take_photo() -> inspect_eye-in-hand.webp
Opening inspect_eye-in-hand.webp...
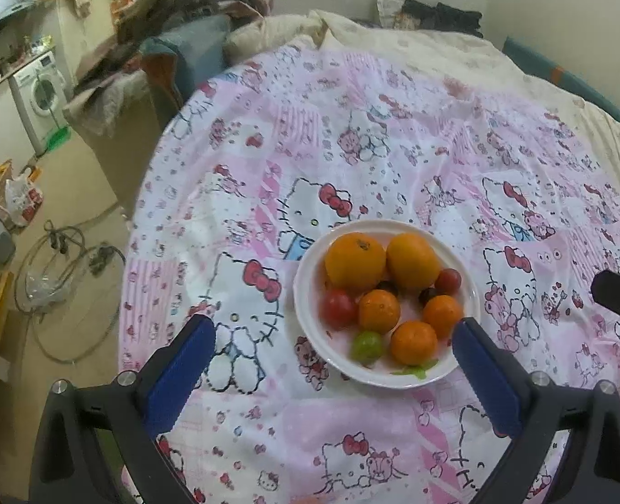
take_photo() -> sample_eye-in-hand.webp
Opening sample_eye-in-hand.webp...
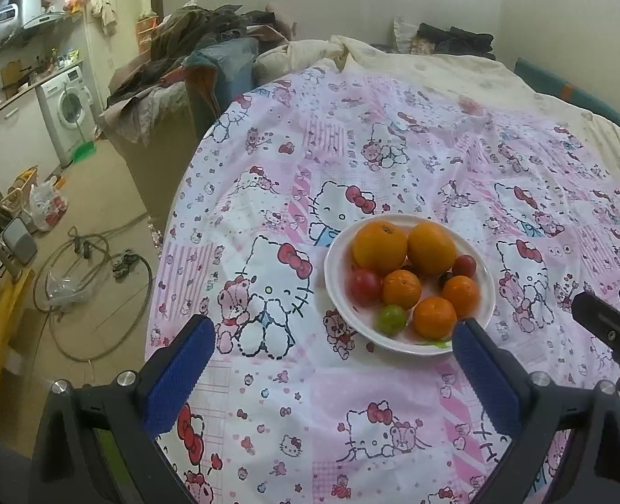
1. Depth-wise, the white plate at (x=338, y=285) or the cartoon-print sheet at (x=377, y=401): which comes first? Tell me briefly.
The cartoon-print sheet is the nearer one.
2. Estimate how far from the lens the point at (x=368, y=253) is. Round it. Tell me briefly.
Approximately 30cm.
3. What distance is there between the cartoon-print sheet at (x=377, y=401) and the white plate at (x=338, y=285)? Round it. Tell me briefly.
I'd say 13cm.
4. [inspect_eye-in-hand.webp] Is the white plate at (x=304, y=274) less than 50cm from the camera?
yes
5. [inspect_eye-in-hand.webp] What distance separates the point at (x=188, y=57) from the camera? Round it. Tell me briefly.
Depth: 33cm.
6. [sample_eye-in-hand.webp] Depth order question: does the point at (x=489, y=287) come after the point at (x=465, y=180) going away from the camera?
no
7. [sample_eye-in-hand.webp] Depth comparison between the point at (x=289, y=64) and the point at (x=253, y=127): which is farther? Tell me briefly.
It would be the point at (x=289, y=64).
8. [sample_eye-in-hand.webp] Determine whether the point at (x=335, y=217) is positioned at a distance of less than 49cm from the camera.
yes
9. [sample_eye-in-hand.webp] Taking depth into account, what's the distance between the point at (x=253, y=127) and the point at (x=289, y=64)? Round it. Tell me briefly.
~47cm
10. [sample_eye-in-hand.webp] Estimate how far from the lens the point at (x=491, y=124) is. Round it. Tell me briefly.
Around 51cm.
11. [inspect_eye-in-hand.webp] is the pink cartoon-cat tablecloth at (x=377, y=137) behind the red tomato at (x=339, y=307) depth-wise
yes
